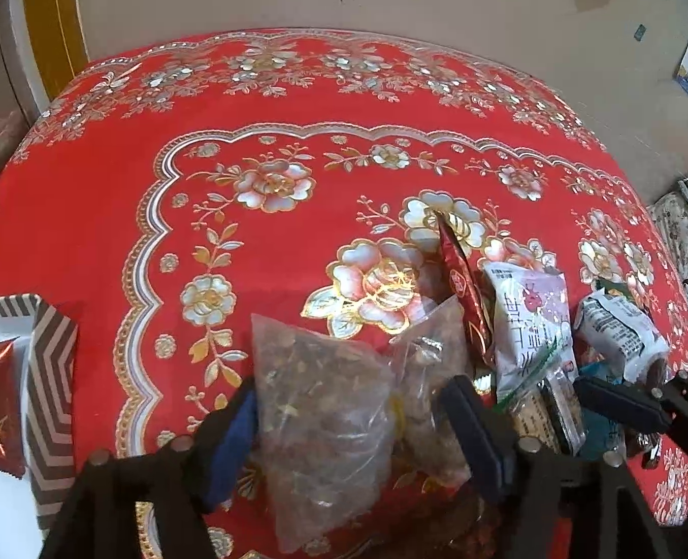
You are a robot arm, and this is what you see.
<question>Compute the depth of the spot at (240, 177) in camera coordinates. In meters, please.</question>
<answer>0.178 meters</answer>
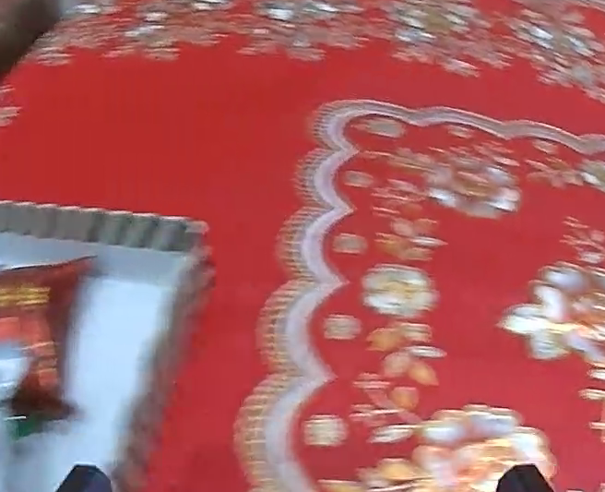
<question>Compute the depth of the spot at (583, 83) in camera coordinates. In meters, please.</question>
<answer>0.353 meters</answer>
